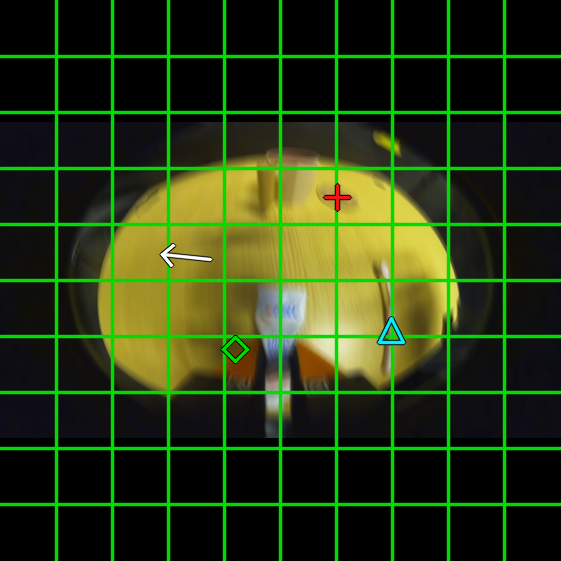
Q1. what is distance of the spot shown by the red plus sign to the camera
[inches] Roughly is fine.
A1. 9

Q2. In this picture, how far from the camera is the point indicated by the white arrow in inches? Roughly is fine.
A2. 7

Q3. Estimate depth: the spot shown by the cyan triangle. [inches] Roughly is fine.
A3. 6

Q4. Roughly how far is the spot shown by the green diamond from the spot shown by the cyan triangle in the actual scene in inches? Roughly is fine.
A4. 8

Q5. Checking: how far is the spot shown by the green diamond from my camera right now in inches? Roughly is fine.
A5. 6

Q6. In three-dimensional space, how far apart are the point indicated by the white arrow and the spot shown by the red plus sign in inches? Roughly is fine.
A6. 14

